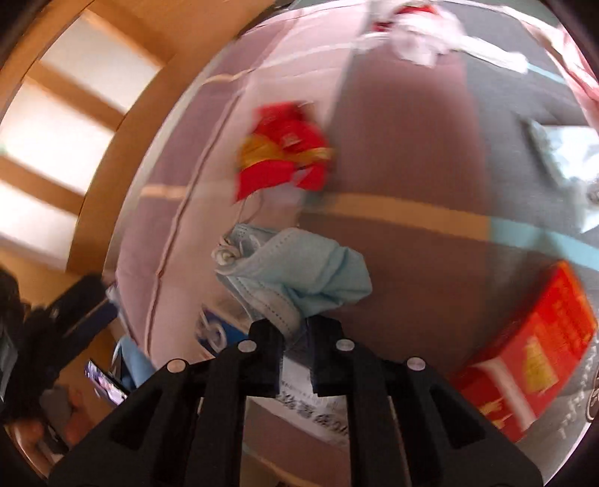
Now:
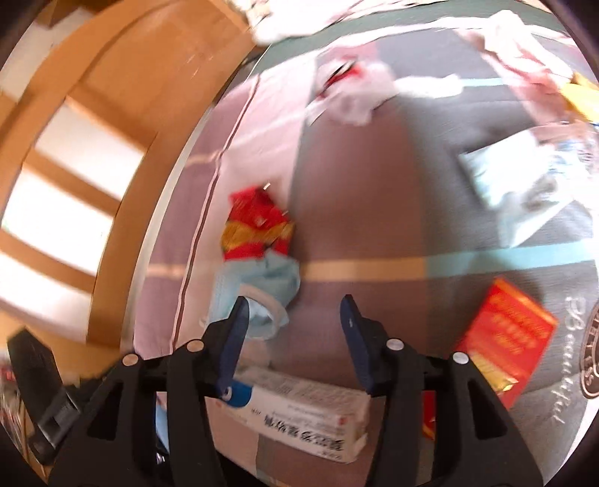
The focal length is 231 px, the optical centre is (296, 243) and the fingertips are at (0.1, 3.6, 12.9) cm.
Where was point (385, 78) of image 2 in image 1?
[455, 28]
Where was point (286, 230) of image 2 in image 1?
[321, 154]
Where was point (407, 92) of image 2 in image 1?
[474, 52]
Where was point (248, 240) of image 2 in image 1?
[273, 158]
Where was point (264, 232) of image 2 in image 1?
[294, 153]
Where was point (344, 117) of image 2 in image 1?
[404, 53]
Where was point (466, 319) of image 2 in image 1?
[524, 298]
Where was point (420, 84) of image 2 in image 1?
[487, 49]
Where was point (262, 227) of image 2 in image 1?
[292, 148]
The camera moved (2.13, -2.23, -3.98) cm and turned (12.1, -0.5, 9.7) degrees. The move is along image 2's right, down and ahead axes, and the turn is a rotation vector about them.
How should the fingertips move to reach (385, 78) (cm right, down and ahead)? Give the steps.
In image 1: (455, 28)
Lens distortion: too large to triangulate
Estimated depth ≈ 17.6 cm
Right of the camera ≈ 9.0 cm
Down from the camera ≈ -16.6 cm
From the fingertips = (right, down, depth) - fingertips = (9.0, -16.6, 17.6) - (0.1, 3.6, 12.9) = (8.9, -20.2, 4.7) cm
If I closed now, would that point be between the fingertips? no
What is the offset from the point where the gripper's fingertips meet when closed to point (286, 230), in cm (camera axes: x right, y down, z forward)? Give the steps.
In image 1: (321, 154)
Lens distortion: too large to triangulate
Estimated depth ≈ 19.8 cm
Right of the camera = (x - centre x) × depth / focal length = (286 - 296) × 19.8 / 231 = -0.9 cm
Down from the camera = (y - centre y) × depth / focal length = (230 - 243) × 19.8 / 231 = -1.1 cm
From the fingertips = (right, down, depth) - fingertips = (-0.9, -1.1, 19.8) - (0.1, 3.6, 12.9) = (-1.0, -4.7, 6.9) cm
If I closed now, would that point be between the fingertips? no
